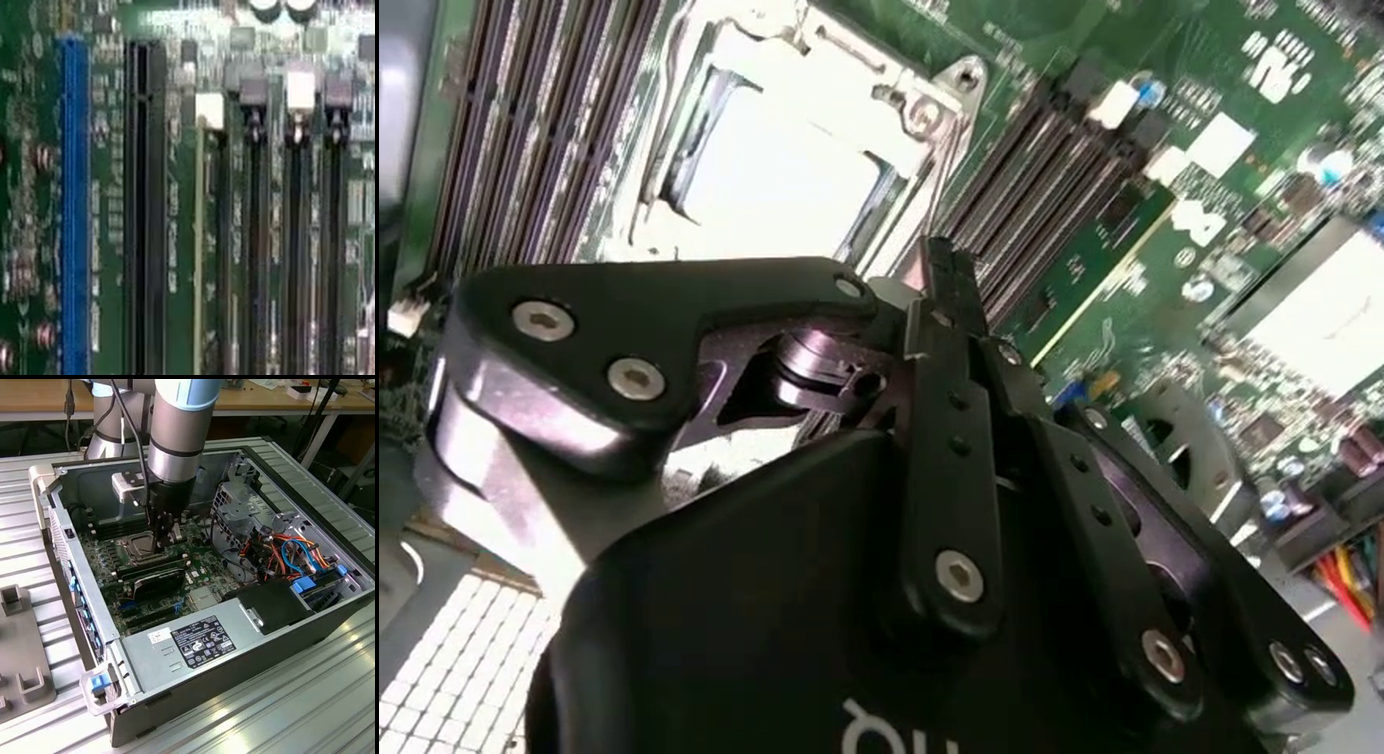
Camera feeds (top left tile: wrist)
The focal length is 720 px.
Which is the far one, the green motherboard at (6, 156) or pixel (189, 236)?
Pixel (189, 236).
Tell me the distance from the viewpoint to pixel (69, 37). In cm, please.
About 18.9 centimetres.
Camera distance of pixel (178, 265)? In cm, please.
About 18.9 centimetres.
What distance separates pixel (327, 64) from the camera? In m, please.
About 0.185 metres.
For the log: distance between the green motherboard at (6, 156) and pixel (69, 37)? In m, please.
About 0.048 metres.
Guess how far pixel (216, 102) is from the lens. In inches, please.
About 6.7 inches.
